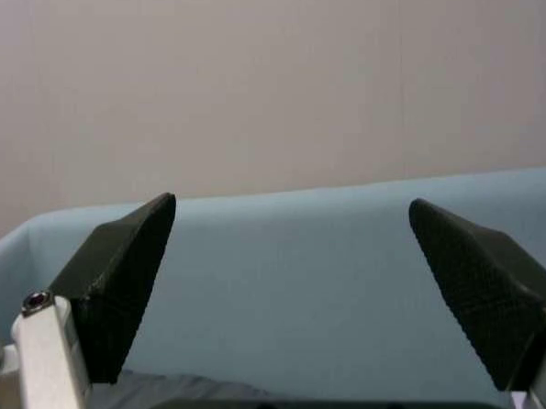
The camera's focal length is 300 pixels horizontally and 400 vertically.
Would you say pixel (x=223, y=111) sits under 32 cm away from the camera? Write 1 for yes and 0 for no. 0
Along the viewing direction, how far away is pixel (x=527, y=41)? 54.3 cm
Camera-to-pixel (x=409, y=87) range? 53.8 cm
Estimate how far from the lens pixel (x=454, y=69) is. 54.4 cm
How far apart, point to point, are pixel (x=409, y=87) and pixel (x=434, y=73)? 5.1 cm
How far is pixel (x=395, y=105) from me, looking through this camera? 54.0 cm
